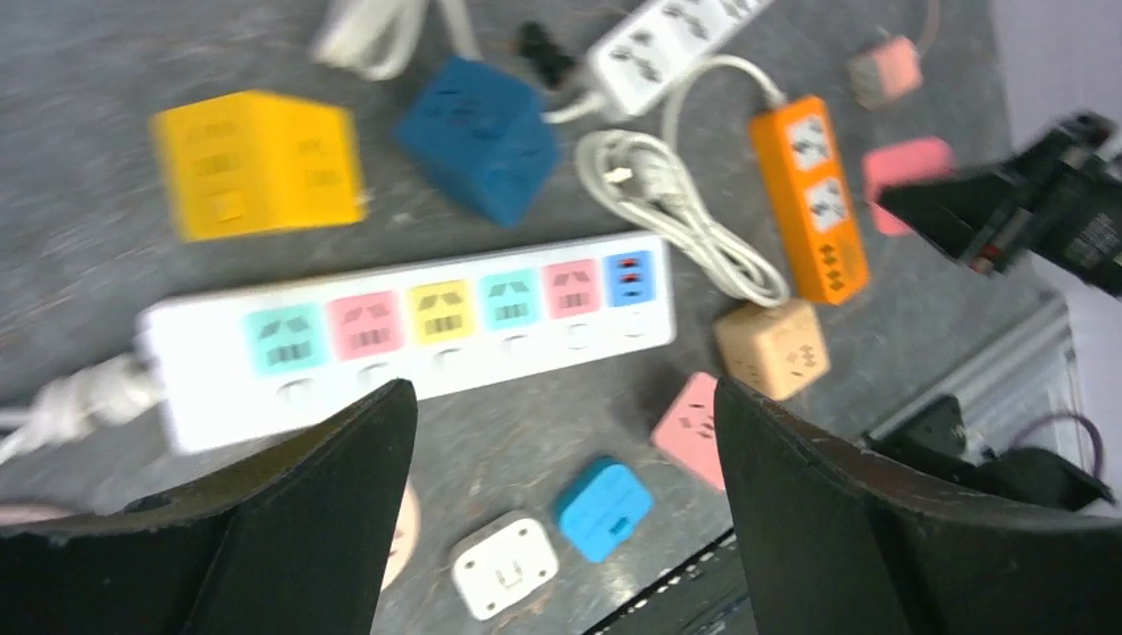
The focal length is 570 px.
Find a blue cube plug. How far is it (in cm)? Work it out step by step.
Location: (473, 131)
Endpoints: (419, 97), (547, 178)
Apparent span = sqrt((547 - 419)^2 + (178 - 97)^2) = 151 px
Physical span ≈ 8.1 cm
Distance from the camera = focal length * physical span / apparent span = 570 * 8.1 / 151 = 30.6 cm
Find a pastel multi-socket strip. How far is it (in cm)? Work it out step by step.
Location: (270, 353)
Endpoints: (160, 381), (668, 265)
Apparent span = sqrt((668 - 160)^2 + (381 - 265)^2) = 521 px
Physical span ≈ 29.8 cm
Distance from the camera = focal length * physical span / apparent span = 570 * 29.8 / 521 = 32.6 cm
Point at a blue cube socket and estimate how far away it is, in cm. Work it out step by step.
Location: (605, 502)
Endpoints: (570, 540), (635, 476)
Apparent span = sqrt((635 - 570)^2 + (540 - 476)^2) = 91 px
Physical span ≈ 6.4 cm
Distance from the camera = focal length * physical span / apparent span = 570 * 6.4 / 91 = 40.1 cm
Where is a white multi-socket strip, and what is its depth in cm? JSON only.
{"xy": [671, 32], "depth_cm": 37.2}
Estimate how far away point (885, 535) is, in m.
0.069
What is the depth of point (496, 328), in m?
0.347
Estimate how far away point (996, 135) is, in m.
0.566
